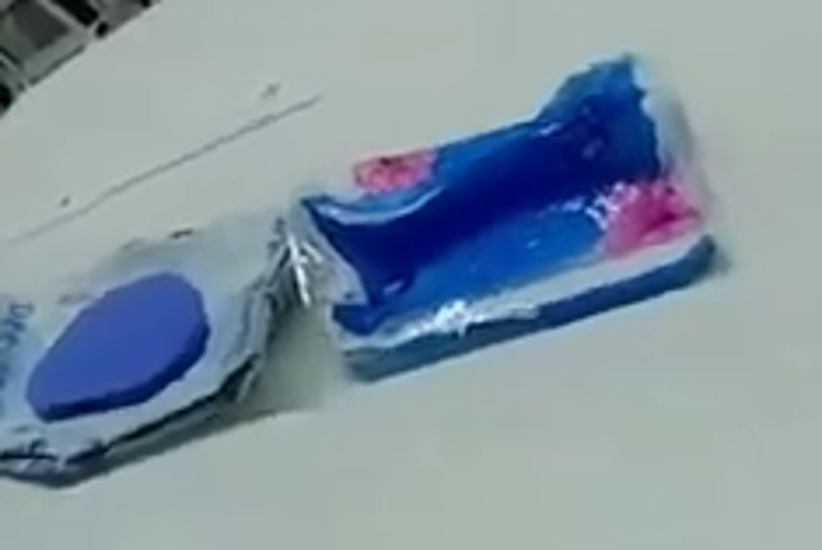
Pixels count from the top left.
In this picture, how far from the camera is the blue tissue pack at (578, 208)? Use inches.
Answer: Approximately 8.9in.
